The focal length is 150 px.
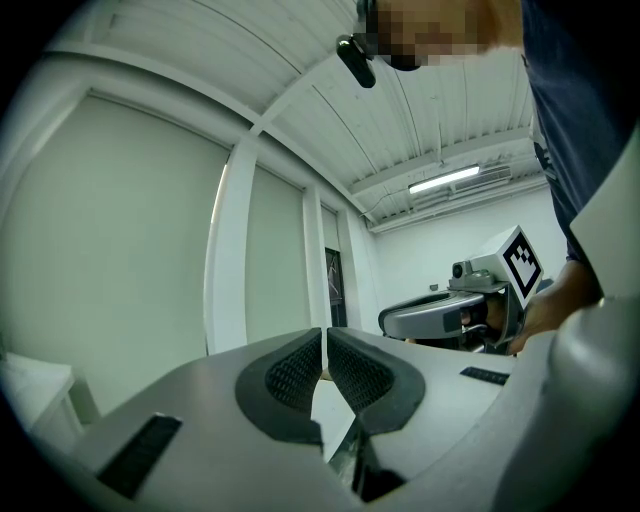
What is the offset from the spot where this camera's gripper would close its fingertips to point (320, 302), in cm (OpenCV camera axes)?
(-2.6, 41.6, 136.6)

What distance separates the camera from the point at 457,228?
2.508 metres

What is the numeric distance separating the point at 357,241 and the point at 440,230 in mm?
1955

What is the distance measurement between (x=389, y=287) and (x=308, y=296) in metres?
2.315

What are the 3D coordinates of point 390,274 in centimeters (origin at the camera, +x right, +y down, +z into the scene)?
(152.5, 42.0, 320.5)

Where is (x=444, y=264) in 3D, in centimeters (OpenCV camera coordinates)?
(248.6, 17.7, 259.2)

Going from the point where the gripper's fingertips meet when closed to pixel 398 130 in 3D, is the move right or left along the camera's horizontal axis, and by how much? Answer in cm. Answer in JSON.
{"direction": "right", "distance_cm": 87.6}

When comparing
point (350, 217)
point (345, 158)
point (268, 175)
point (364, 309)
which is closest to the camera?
point (268, 175)

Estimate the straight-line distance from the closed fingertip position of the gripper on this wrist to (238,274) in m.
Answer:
0.938

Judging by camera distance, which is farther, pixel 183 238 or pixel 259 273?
pixel 259 273

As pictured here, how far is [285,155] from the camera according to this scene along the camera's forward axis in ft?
4.645

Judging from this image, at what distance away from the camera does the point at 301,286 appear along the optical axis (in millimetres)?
1509

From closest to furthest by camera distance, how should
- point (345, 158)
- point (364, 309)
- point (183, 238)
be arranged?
point (183, 238)
point (345, 158)
point (364, 309)

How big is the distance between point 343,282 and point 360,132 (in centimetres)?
200.5

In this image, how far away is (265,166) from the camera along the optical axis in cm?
138.9

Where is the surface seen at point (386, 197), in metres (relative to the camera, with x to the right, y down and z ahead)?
(1.246, -1.135, 2.705)

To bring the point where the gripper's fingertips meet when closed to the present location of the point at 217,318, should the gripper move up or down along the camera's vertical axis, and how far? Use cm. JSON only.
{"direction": "down", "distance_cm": 29.7}

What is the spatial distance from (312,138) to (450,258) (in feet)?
10.601

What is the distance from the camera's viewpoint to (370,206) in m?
2.951

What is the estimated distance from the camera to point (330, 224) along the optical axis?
231.6cm

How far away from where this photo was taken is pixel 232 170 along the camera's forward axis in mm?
958

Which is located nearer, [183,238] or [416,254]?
[183,238]

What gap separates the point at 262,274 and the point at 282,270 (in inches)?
8.53

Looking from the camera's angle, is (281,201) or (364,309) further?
(364,309)

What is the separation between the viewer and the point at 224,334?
2.348 ft

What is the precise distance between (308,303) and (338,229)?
1388 mm

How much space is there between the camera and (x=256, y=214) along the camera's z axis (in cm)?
124.7
